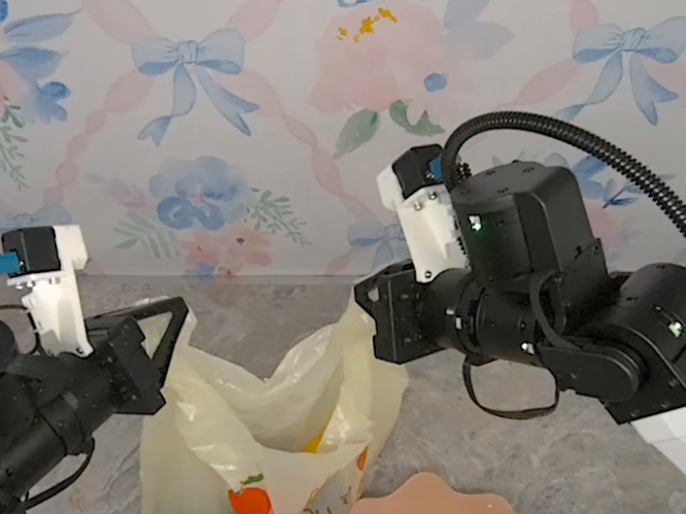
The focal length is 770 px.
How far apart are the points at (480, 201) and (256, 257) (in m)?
0.835
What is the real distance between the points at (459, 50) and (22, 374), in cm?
78.3
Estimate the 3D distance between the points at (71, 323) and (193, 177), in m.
0.661
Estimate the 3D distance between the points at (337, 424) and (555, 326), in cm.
33.6
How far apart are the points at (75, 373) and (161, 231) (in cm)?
73.1
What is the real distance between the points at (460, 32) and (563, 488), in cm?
60.2
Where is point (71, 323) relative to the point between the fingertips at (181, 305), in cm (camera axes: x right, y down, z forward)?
-6.3, 1.9, -8.7
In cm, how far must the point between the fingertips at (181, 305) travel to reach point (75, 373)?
12.0
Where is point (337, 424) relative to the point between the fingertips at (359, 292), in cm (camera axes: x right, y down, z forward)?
-1.2, 12.1, 10.8
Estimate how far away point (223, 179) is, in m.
1.144
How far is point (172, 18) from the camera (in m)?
0.957
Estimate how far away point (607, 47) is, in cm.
99.4
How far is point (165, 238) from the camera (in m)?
1.229
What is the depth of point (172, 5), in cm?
94.4
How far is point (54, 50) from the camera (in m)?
0.992
